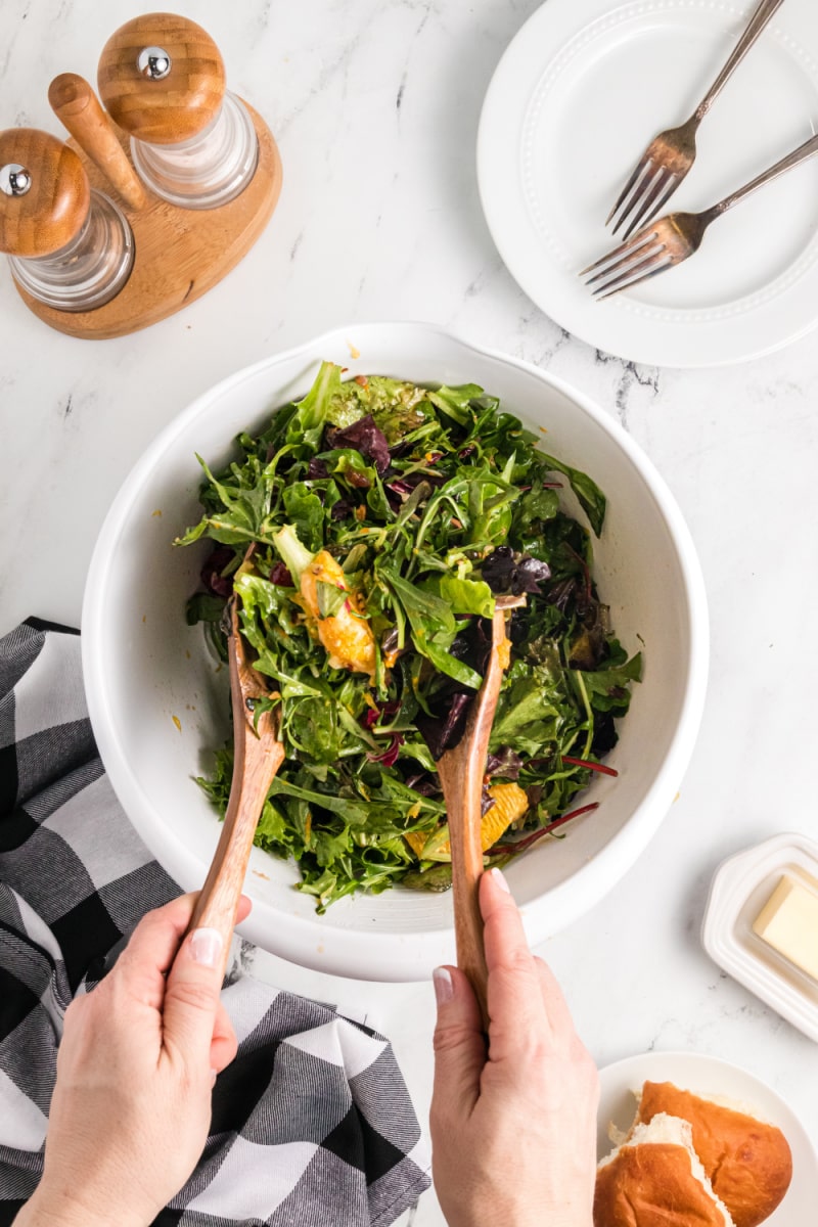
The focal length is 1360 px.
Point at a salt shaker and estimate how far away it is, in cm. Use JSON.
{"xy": [177, 110], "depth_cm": 66.5}
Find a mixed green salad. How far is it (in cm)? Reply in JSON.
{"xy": [409, 624], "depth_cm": 61.3}
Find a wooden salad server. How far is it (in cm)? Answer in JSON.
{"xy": [466, 806], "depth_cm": 59.2}
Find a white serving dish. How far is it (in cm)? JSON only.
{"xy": [190, 687], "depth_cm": 68.6}
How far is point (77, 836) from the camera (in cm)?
75.5
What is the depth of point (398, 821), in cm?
65.5
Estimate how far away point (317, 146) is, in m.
0.770
